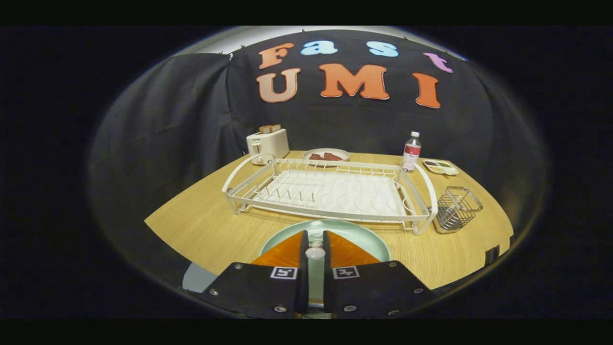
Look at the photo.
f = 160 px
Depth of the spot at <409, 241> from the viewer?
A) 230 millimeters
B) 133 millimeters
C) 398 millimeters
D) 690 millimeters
A)
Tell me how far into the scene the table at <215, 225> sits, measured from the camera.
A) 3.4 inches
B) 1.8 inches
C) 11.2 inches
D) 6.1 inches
C)
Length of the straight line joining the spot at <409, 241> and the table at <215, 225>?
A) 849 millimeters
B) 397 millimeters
B)
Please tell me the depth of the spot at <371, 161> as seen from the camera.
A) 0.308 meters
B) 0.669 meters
B)
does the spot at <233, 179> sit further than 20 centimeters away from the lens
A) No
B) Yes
B)
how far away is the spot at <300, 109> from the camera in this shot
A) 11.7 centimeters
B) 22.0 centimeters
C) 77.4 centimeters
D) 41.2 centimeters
C)
